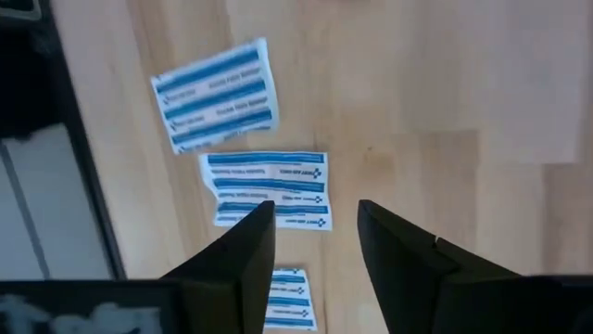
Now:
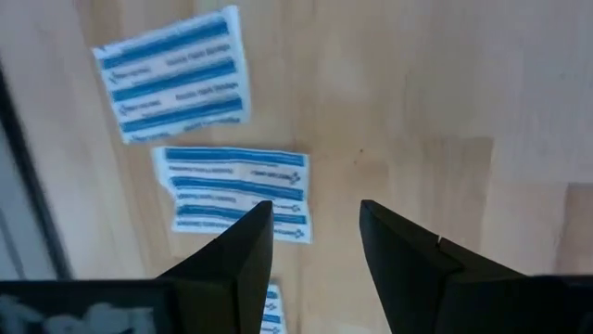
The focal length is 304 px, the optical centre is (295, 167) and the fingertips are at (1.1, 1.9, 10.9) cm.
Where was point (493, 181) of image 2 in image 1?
[482, 167]
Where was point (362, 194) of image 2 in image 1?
[372, 185]
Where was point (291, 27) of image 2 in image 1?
[309, 51]
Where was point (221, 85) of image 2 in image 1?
[254, 101]
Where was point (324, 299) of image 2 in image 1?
[346, 281]
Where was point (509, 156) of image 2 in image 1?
[492, 145]
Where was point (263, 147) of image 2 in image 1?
[289, 149]
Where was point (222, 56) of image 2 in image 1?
[254, 77]
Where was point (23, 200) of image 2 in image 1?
[87, 207]
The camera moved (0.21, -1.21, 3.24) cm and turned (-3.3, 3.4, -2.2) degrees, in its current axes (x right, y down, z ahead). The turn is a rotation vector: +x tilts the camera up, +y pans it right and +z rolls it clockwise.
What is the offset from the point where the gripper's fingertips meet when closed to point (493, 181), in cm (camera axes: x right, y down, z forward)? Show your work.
In image 1: (482, 167)
Lens distortion: small
Without the rotation = (482, 167) rotated by (3.3, -3.4, 2.2) degrees = (458, 156)
Disparity in x = 458 - 493 = -35 px
Pixels from centre = 458 - 295 = 163 px
Depth = (focal length * move right - pixels from centre * move ahead) / disparity = (304 * 0.21 - 163 * 3.24) / (-35) = (63.84 - 528.12) / (-35) = -464.28 / (-35) = 13.3 cm
Right of the camera = (x - centre x) * depth / focal length = (493 - 295) * 13.3 / 304 = 8.7 cm
Down from the camera = (y - centre y) * depth / focal length = (181 - 167) * 13.3 / 304 = 0.6 cm
From the fingertips = (right, down, depth) - fingertips = (8.7, 0.6, 13.3) - (1.1, 1.9, 10.9) = (7.6, -1.3, 2.4) cm
Between the fingers? no
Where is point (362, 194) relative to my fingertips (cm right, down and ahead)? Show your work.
In image 1: (372, 185)
Lens distortion: small
Without the rotation = (372, 185) rotated by (3.3, -3.4, 2.2) degrees = (353, 170)
Disparity in y = 170 - 194 = -24 px
Pixels from centre = 170 - 167 = 3 px
Depth = (focal length * move down - pixels from centre * move ahead) / disparity = (304 * (-1.21) - 3 * 3.24) / (-24) = (-367.84 - 9.72) / (-24) = -377.56 / (-24) = 15.7 cm
Right of the camera = (x - centre x) * depth / focal length = (362 - 295) * 15.7 / 304 = 3.5 cm
Down from the camera = (y - centre y) * depth / focal length = (194 - 167) * 15.7 / 304 = 1.4 cm
From the fingertips = (right, down, depth) - fingertips = (3.5, 1.4, 15.7) - (1.1, 1.9, 10.9) = (2.4, -0.5, 4.8) cm
Between the fingers? no
